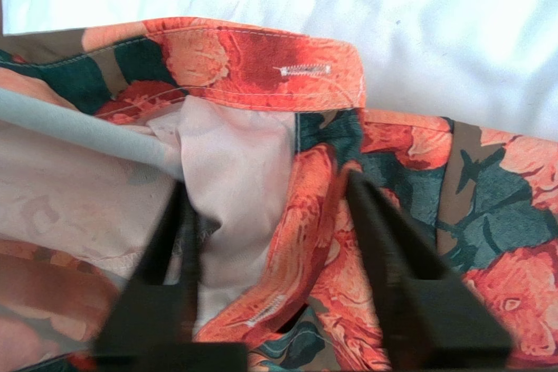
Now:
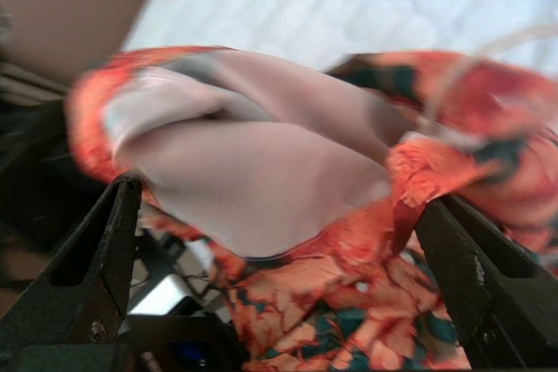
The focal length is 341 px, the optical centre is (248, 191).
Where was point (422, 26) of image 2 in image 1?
out of view
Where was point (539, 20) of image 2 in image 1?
out of view
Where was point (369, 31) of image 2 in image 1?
out of view
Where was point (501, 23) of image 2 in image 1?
out of view
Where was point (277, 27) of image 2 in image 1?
out of view
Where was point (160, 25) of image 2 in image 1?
out of view
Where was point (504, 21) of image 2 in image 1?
out of view
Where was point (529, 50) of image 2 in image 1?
out of view
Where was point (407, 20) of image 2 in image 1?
out of view
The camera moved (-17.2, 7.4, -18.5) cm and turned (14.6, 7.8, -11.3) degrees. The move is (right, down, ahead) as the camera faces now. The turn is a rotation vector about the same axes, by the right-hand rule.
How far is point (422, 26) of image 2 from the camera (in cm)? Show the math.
Match in image 1: out of view, so can't triangulate
Estimated depth ~ 41.0 cm
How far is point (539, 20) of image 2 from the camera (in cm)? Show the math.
Match in image 1: out of view, so can't triangulate
Estimated depth ~ 34.0 cm
